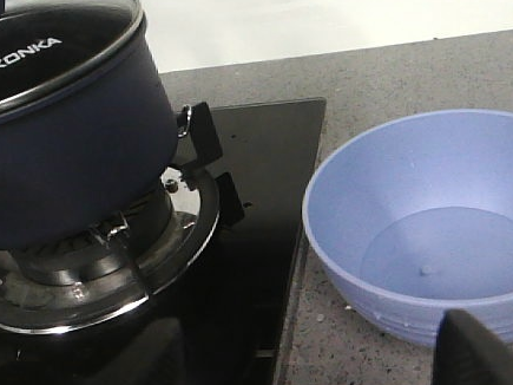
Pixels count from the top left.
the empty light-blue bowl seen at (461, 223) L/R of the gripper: right
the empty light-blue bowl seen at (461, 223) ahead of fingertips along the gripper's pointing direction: 23 cm
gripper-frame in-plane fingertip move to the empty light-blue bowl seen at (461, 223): 10 cm to the right, then 7 cm down
